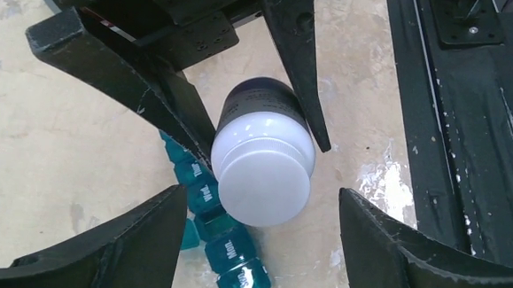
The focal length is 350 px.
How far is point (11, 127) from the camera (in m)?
0.407
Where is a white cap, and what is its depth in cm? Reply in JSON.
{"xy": [264, 184], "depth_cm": 14.3}
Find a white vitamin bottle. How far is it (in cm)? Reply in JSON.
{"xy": [262, 158], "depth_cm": 13.9}
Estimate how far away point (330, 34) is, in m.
0.430
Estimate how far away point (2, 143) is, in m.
0.397
